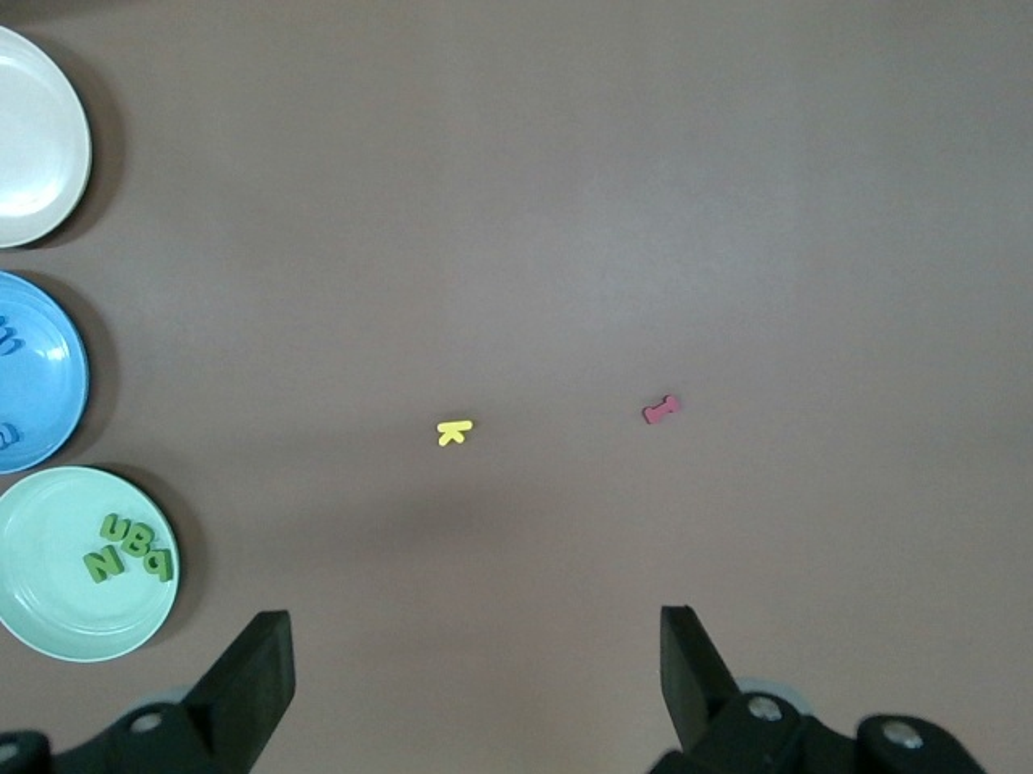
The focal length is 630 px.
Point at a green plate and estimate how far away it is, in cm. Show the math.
Location: (50, 623)
Edge pixels: (90, 466), (90, 661)
Size in the image = 661 - 466 = 195 px
Actual size ≈ 19.9 cm
Distance from the camera = focal length · actual size / size in the image = 630 · 19.9 / 195 = 64.3 cm
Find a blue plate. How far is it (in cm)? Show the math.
Location: (41, 378)
Edge pixels: (45, 292), (45, 461)
Size in the image = 461 - 292 = 169 px
Actual size ≈ 16.2 cm
Distance from the camera = focal length · actual size / size in the image = 630 · 16.2 / 169 = 60.4 cm
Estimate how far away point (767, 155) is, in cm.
57.1
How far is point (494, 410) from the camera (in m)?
0.60
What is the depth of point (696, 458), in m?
0.60
